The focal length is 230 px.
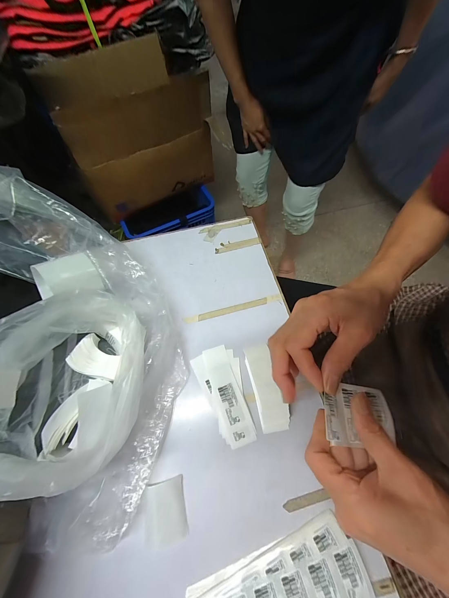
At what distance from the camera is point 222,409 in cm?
27.0

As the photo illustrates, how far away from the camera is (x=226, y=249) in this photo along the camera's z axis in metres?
0.373

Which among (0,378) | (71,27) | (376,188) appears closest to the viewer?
(0,378)

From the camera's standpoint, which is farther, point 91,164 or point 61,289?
point 91,164

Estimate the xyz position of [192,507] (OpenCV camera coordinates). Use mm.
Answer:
(-33, 211, 235)

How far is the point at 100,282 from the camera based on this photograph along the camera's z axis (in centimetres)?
28.8

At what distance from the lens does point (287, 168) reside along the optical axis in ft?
2.365

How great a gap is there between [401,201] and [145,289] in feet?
5.221

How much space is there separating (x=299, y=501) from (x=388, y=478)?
0.118 meters

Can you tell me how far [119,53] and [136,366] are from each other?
42.12 inches

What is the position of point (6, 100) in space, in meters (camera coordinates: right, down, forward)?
(-0.594, -0.540, 0.633)

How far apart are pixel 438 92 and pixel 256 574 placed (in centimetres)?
168.6

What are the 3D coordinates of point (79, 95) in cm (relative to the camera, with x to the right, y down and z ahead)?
(-52.0, -73.1, 83.5)

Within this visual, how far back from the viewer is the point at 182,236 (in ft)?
1.255

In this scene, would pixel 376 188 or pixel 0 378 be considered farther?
pixel 376 188

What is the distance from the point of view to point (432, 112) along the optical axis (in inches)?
42.24

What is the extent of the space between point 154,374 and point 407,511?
24.8 centimetres

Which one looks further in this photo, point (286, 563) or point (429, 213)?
point (429, 213)

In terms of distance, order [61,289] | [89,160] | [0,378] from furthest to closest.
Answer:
[89,160] > [61,289] > [0,378]

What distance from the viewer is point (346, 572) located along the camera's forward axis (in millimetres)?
204

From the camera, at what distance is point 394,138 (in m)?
1.185

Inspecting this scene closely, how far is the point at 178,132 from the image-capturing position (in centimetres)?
95.4

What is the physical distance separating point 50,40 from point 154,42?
44.8cm
